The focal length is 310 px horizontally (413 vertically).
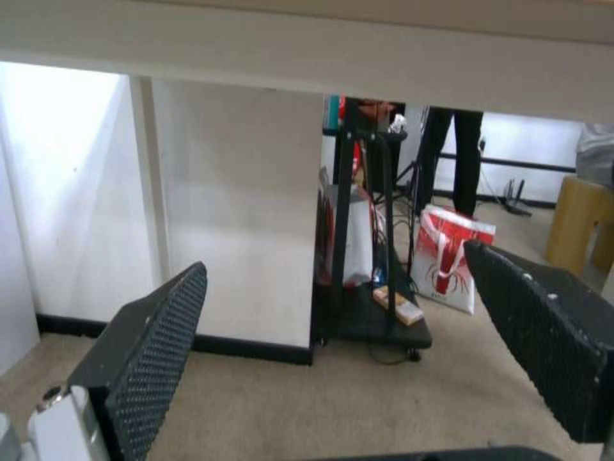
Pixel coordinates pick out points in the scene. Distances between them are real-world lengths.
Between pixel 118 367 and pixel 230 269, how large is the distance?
2.946ft

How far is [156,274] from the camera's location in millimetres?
846

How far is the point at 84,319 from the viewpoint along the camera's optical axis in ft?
3.331

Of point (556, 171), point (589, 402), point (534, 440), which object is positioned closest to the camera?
point (589, 402)

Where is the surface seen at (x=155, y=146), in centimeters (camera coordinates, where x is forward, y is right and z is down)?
(76.9, -38.6, -17.0)

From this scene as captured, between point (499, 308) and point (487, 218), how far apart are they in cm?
280.0

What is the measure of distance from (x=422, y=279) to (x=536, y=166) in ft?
6.564

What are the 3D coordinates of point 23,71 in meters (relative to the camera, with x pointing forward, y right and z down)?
(0.803, -0.756, -0.329)

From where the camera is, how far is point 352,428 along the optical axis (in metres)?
0.849

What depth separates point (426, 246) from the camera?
1.367 metres

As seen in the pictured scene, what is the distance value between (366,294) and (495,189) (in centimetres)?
228.2

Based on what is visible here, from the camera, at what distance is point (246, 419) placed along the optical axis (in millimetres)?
842

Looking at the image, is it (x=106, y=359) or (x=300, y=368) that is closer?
(x=106, y=359)

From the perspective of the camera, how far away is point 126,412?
2.67 inches

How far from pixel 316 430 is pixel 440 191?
2496 millimetres

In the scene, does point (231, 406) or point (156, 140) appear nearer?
point (156, 140)

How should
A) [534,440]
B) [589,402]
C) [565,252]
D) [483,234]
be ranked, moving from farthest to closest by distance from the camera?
[565,252] > [483,234] > [534,440] > [589,402]

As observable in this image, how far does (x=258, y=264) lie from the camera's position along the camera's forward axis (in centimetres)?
93.4

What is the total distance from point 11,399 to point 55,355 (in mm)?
137

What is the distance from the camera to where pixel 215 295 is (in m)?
0.969

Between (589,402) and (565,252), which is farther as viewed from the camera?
(565,252)

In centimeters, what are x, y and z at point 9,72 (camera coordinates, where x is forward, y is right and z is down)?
(80.6, -79.6, -32.8)

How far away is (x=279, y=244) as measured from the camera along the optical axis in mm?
914
